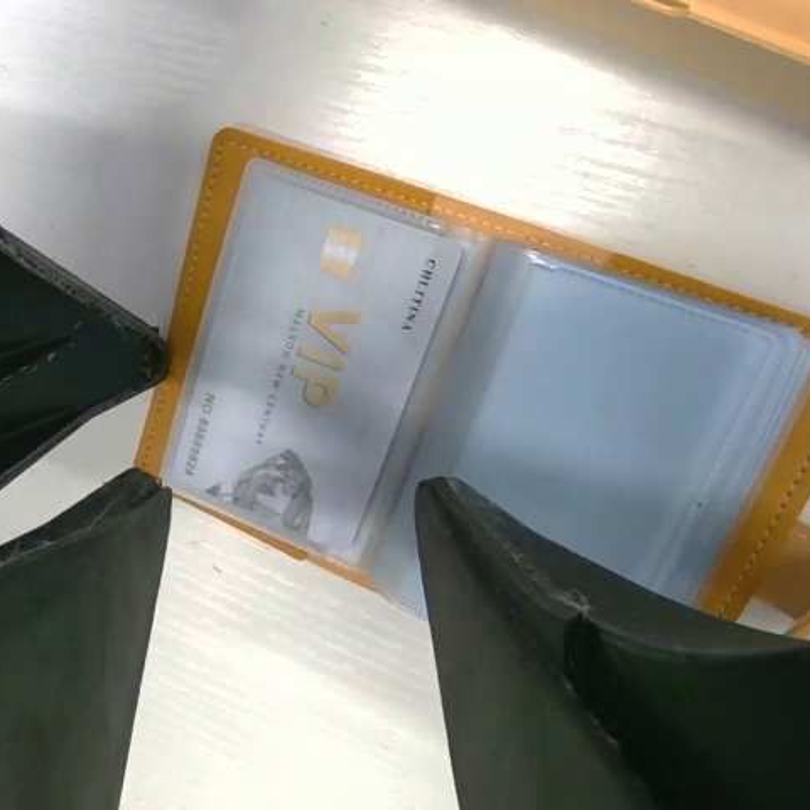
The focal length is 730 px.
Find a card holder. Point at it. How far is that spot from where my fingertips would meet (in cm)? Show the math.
Where the fingertips would meet: pixel (289, 491), depth ≈ 14.9 cm
Card holder: pixel (414, 341), depth ≈ 18.1 cm
Forward = object depth - fingertip depth = 18.1 - 14.9 = 3.2 cm
Right of the fingertips ≈ 3.0 cm
Down from the fingertips ≈ -3.3 cm
Distance = √(forward² + right² + down²) = √(3.2² + 3.0² + (-3.3)²) = 5.5 cm
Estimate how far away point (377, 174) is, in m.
0.181
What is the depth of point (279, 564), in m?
0.214
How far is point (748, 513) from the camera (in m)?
0.162
